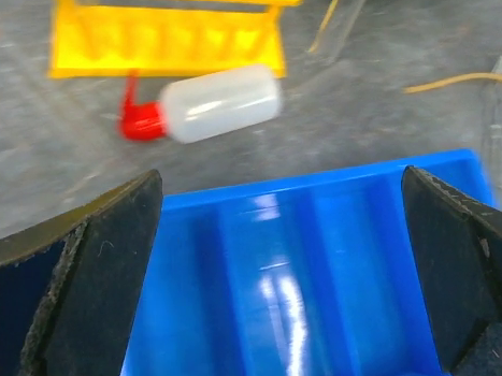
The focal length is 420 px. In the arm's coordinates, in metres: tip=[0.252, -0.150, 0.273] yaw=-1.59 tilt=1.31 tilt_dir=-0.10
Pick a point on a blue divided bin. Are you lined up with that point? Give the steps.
Blue divided bin: at (284, 280)
Where the gripper would land if lowered vertically: (203, 262)
Gap right in the image ≈ 0.075 m
Gap up in the image ≈ -0.014 m
Image right, in the arm's axes = (cos(yaw), sin(yaw)) = (cos(-1.59), sin(-1.59)) = (-0.019, -1.000)
Image up, in the arm's axes = (-sin(yaw), cos(yaw)) = (1.000, -0.019)
Move = gap right * image right + gap up * image up = 0.075 * (-0.019, -1.000) + (-0.014) * (1.000, -0.019) = (-0.015, -0.075) m
New position = tip + move = (0.252, -0.150) + (-0.015, -0.075) = (0.237, -0.225) m
Length of the move = sqrt((-0.015)^2 + (-0.075)^2) = 0.076 m
Lined up (within 0.02 m)? 0.076 >= 0.02, so no
